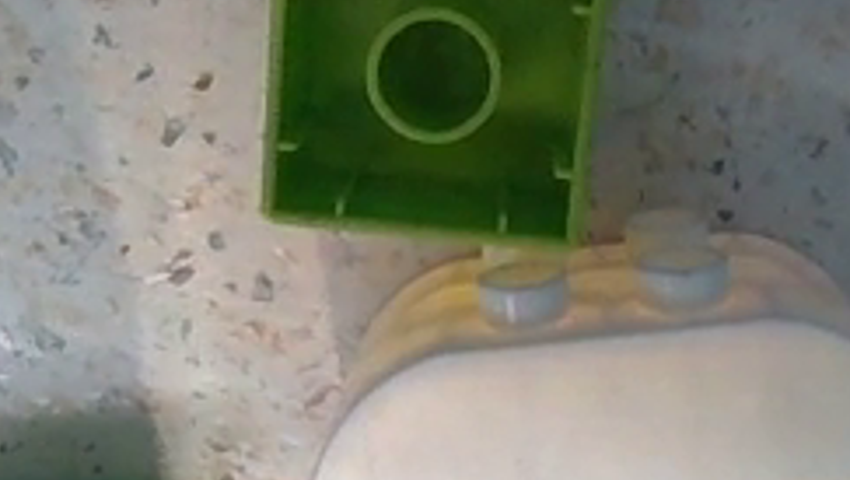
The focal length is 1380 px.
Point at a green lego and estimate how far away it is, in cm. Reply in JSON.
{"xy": [435, 40], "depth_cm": 13.8}
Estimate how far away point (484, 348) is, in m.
0.132
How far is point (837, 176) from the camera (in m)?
0.160
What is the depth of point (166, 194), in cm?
15.8
